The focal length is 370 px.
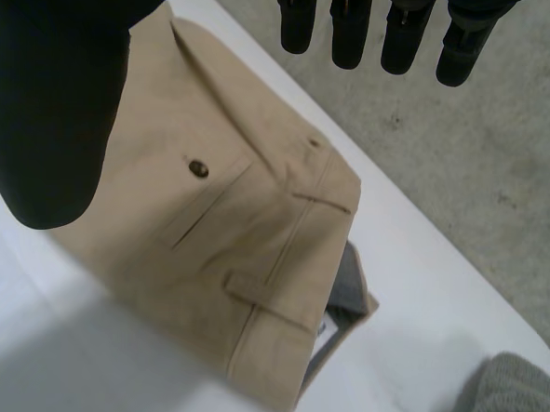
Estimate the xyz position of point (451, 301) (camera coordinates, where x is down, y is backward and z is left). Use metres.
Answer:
(0.123, -0.466, -0.226)

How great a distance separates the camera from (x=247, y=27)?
2.251 feet

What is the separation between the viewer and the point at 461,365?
0.376 m

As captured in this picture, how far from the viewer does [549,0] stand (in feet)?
1.516

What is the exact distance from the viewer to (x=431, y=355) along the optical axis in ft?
1.185

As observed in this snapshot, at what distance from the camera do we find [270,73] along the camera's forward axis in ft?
2.073

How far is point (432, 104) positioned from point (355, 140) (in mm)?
138

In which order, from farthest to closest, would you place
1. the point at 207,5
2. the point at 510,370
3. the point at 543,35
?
the point at 207,5 → the point at 543,35 → the point at 510,370

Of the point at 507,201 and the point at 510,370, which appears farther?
the point at 507,201

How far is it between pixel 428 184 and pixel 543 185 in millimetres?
159

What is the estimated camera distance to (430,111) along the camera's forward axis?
0.572m

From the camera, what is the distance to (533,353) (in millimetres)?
523

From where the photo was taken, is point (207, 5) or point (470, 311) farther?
point (207, 5)

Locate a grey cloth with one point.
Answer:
[516,390]

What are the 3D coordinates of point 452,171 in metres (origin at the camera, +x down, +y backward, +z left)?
(-0.055, -0.581, -0.285)

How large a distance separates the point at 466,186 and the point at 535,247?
13.6 centimetres

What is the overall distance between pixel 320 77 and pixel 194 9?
247 mm

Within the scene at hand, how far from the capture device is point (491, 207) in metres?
0.567
